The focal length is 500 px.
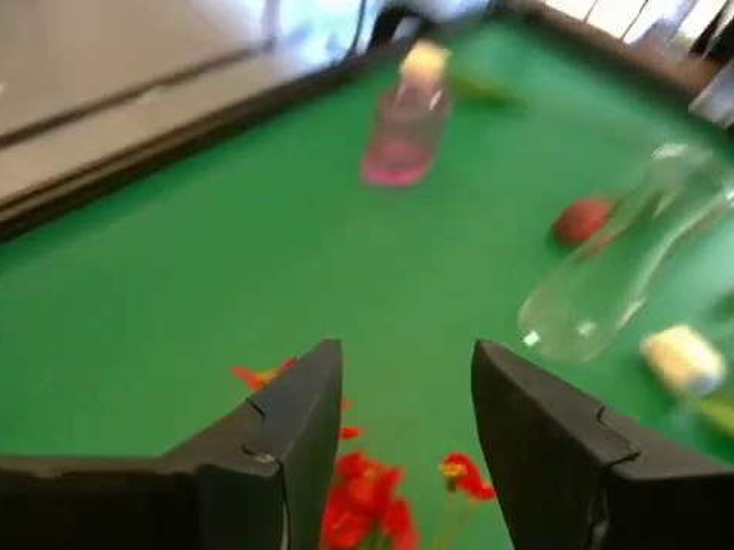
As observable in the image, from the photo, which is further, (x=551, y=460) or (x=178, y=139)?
(x=178, y=139)

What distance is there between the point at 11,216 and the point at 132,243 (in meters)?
0.082

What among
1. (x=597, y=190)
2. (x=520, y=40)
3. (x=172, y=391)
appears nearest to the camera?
(x=172, y=391)

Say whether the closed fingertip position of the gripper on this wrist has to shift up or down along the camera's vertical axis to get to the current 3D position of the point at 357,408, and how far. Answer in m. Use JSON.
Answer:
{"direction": "down", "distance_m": 0.062}

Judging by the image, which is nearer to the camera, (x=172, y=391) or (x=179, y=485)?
(x=179, y=485)

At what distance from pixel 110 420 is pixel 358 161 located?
0.290 meters

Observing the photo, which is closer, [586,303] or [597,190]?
[586,303]

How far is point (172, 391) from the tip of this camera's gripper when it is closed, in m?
0.221

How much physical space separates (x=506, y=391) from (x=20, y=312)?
321mm

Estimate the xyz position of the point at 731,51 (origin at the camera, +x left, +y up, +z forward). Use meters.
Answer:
(-0.632, 0.388, 0.876)

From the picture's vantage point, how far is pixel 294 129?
45.7cm

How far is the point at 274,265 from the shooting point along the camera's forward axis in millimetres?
359

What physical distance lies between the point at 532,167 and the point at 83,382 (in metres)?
0.428

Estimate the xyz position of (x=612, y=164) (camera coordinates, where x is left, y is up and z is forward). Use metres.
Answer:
(-0.258, 0.117, 0.529)

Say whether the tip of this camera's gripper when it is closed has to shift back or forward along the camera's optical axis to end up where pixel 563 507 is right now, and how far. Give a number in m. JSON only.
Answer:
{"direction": "back", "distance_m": 0.047}

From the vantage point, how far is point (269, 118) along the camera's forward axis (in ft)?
1.504

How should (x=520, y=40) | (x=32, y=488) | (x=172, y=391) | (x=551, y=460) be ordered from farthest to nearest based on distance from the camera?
(x=520, y=40), (x=172, y=391), (x=551, y=460), (x=32, y=488)

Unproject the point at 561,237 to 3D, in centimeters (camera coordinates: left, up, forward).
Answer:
(-16.8, 3.2, 43.3)

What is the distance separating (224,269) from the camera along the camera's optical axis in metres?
0.348

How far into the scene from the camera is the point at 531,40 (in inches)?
26.65

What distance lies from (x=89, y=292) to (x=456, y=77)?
425 mm

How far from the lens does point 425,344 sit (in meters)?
0.343

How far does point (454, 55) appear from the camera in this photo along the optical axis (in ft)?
1.984

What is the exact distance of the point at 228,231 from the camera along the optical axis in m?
0.369

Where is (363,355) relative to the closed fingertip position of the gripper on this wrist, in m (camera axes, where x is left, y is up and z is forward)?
(0.009, -0.033, 0.219)

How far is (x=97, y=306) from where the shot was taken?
310mm

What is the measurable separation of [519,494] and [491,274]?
32.8cm
